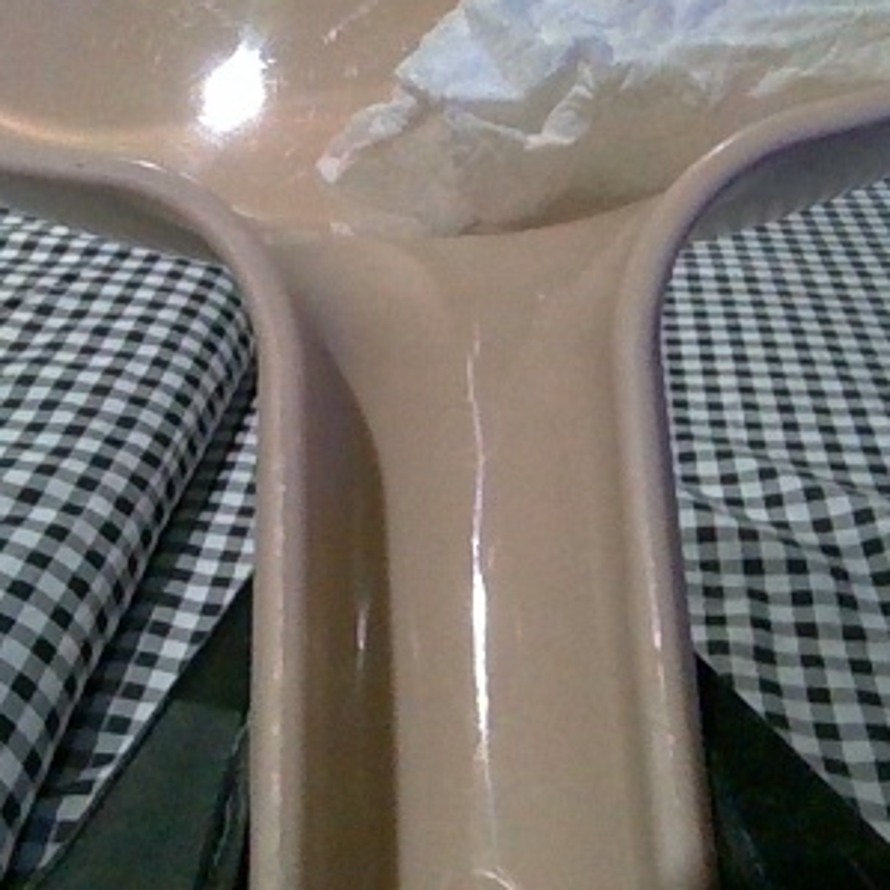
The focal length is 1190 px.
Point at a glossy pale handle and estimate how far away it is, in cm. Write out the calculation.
Position in the image: (471, 826)
Endpoints: (264, 654), (683, 633)
Size in the image = √((683 - 264)² + (654 - 633)²) = 420 px
True size ≈ 2.7 cm
Depth = focal length · true size / size in the image = 1190 · 2.7 / 420 = 7.7 cm
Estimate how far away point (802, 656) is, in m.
0.543
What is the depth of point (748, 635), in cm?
55.6
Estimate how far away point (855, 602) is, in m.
0.571
